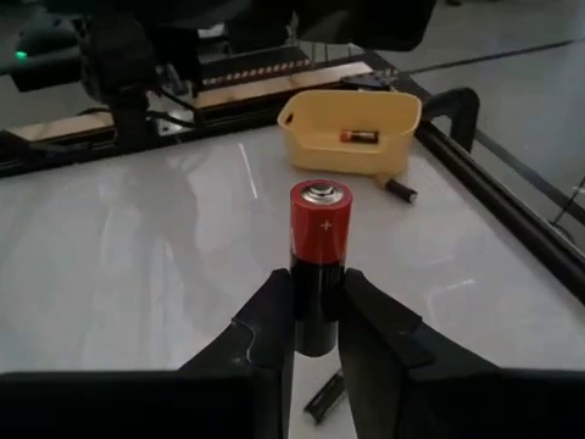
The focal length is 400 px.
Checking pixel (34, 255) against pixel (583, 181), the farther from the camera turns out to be pixel (583, 181).
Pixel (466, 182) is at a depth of 16.8 in.
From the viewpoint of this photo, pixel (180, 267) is 14.8 in away.
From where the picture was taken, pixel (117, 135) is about 21.5 in away.
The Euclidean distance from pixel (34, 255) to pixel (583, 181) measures 80.5 in.
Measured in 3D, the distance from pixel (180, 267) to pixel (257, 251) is 3.0 in.
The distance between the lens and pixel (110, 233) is 16.7 in.
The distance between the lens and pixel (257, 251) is 15.1 in.
